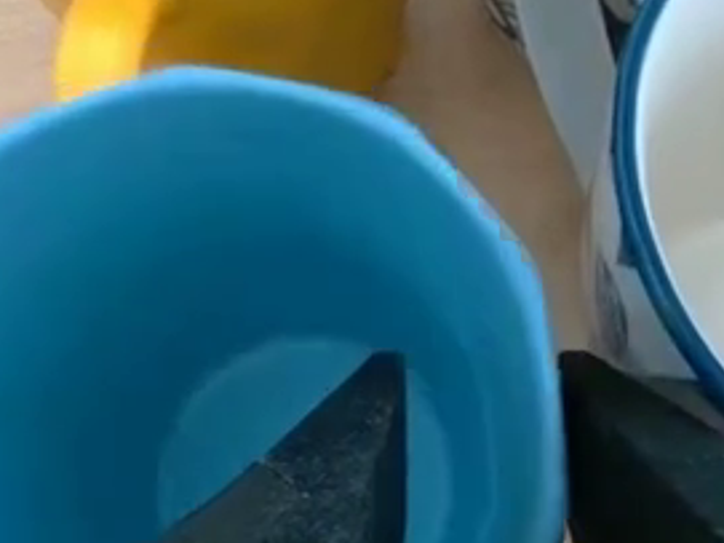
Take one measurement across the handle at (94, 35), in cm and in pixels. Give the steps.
Real span ~ 1.4 cm
Endpoints: (64, 24), (144, 54)
Span in pixels = sqrt((144 - 64)**2 + (54 - 24)**2) = 85 px
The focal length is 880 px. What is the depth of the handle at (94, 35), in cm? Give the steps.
Depth = focal length * real span / span in pixels = 880 * 1.4 / 85 = 14.5 cm
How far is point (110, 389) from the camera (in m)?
0.164
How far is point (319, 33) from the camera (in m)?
0.176
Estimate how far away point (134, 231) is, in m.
0.144
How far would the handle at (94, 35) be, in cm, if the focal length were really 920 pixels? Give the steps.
Depth = focal length * real span / span in pixels = 920 * 1.4 / 85 = 15.2 cm
